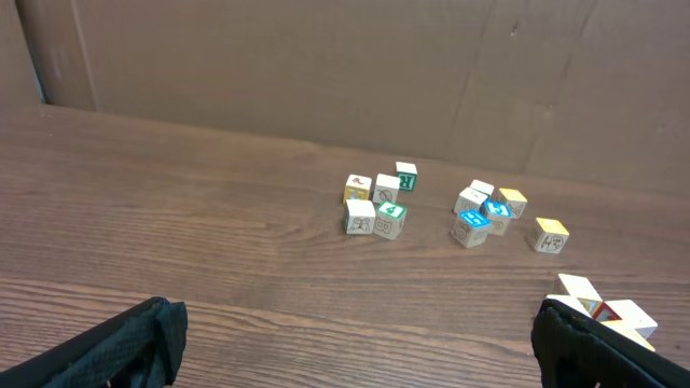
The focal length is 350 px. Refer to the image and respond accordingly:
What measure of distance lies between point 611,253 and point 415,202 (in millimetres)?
256

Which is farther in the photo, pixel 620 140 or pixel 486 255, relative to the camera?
pixel 620 140

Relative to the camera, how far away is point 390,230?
1.316ft

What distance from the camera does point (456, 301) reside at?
1.099 feet

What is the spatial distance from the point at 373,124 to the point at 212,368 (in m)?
0.464

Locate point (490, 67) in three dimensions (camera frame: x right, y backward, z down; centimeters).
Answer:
(22.7, -55.2, -20.2)

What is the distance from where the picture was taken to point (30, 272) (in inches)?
11.62

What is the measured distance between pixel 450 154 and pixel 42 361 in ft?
2.051

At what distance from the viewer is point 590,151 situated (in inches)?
23.96

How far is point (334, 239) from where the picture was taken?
390 mm

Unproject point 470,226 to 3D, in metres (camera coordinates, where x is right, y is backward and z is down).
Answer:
(0.142, -0.401, 0.037)

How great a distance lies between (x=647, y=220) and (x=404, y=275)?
449 millimetres

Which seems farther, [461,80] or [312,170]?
[461,80]

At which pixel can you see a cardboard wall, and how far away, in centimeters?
[322,65], 57.3 centimeters

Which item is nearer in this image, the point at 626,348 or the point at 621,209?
the point at 626,348

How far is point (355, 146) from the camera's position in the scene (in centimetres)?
63.8

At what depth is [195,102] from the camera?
627 mm

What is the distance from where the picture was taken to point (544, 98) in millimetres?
569
